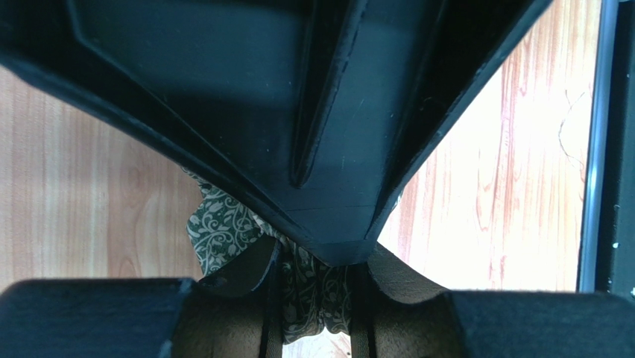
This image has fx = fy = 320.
Guess how far pixel (x=609, y=243) is from the lens. Report lengths in cm. Roughly is fine.

Around 21 cm

What's the distance from my viewpoint to pixel (x=496, y=33)? Report lengths in cm. Roughly is fine.

Around 5 cm

What's the camera depth reading for pixel (x=197, y=211)? Report lengths in cm. Roughly is fine.

Around 14 cm

